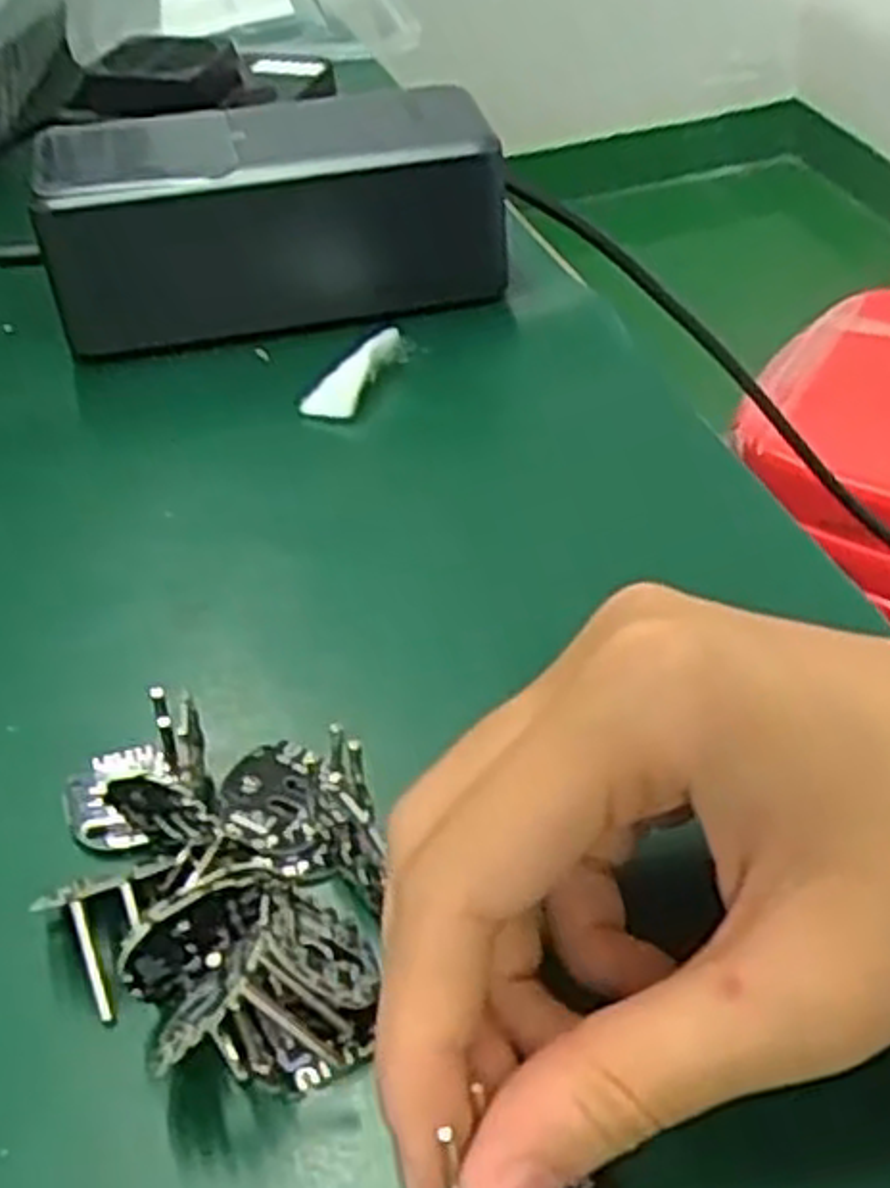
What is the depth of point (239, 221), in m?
0.353
